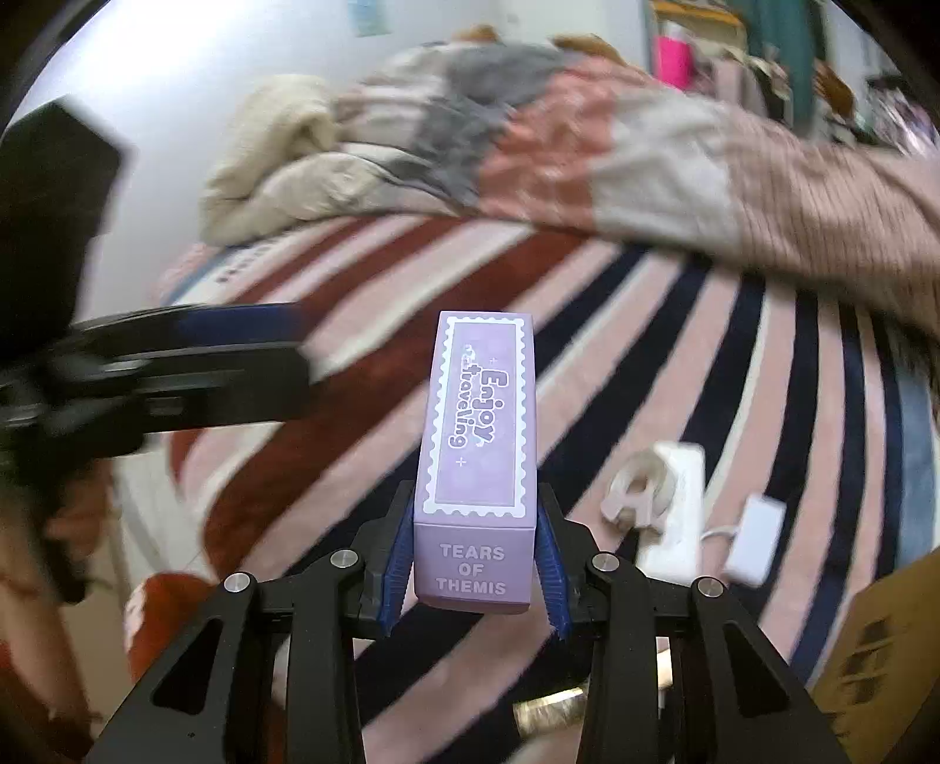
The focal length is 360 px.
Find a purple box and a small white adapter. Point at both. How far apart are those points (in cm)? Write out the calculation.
Purple box: at (479, 435), depth ≈ 11.4 cm
Small white adapter: at (755, 541), depth ≈ 14.3 cm
Offset in the image plane ≈ 17.0 cm
Depth offset = 14.3 − 11.4 = 2.9 cm
Distance = √(offset in the image plane² + depth offset²) = √(17.0² + 2.9²) = 17.2 cm
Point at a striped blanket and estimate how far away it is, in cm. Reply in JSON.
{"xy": [676, 365], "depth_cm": 23.9}
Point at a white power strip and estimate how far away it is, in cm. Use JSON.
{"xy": [676, 512], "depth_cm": 16.1}
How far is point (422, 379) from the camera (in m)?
0.266
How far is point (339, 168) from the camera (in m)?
0.477
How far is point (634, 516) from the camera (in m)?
0.160
